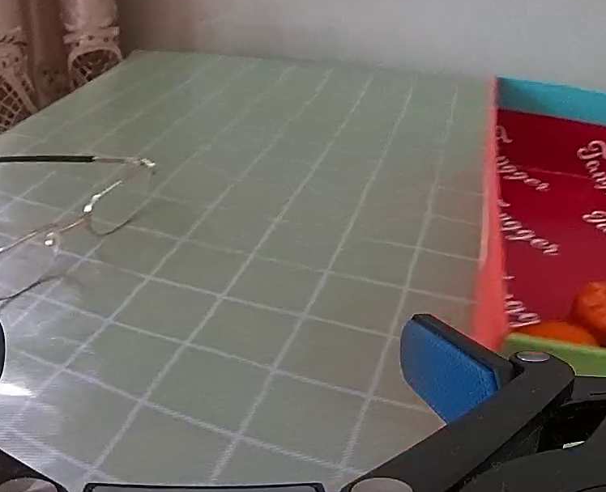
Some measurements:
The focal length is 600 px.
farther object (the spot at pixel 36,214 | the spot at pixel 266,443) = the spot at pixel 36,214
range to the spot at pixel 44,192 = 13 in
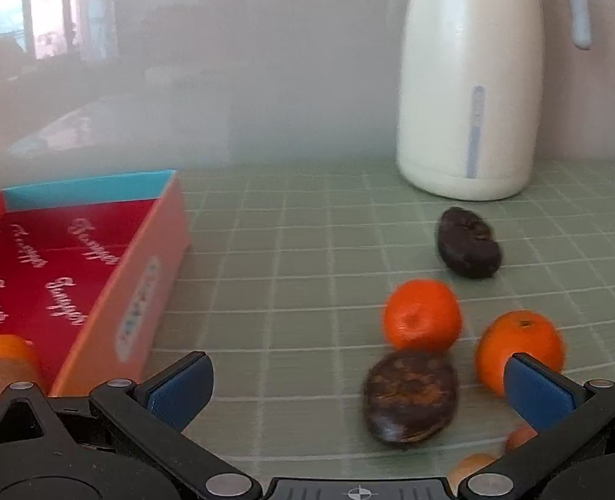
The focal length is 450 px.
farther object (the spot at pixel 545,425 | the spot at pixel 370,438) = the spot at pixel 370,438
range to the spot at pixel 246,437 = 7 in
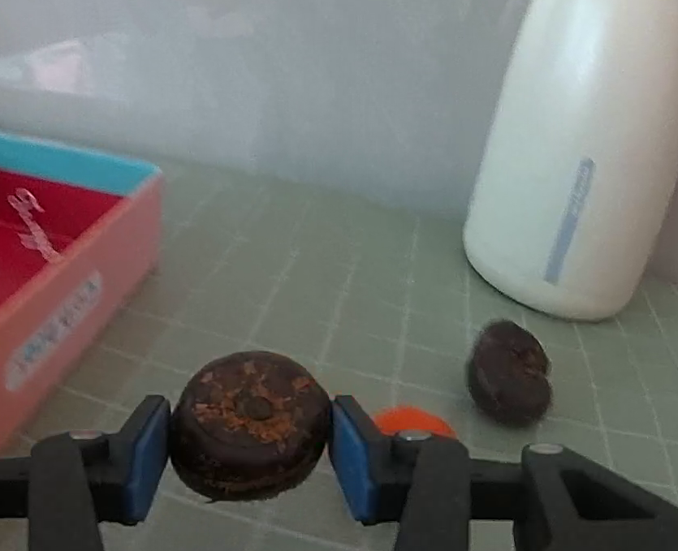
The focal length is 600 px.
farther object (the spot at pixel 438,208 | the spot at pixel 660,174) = the spot at pixel 438,208
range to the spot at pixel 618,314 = 15 in
